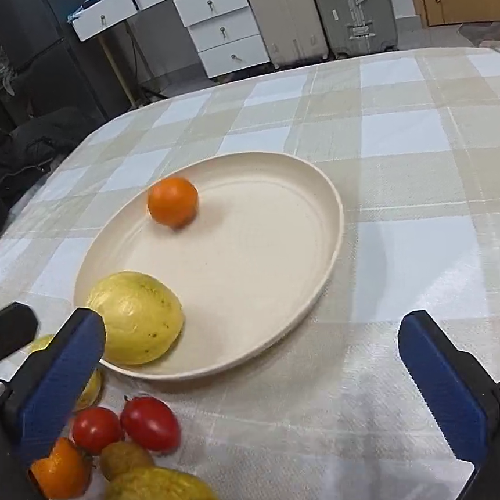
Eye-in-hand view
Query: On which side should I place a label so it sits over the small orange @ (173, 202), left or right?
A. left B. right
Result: A.
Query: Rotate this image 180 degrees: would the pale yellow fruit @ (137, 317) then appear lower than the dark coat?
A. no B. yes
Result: A.
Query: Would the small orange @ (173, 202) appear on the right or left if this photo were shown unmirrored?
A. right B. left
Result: B.
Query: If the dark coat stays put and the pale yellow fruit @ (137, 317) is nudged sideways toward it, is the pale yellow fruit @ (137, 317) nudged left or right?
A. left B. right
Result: A.
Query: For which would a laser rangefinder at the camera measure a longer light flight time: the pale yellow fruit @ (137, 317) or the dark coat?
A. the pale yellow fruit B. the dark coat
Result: B.
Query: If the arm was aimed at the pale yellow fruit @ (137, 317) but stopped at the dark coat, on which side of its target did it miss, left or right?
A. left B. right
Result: A.
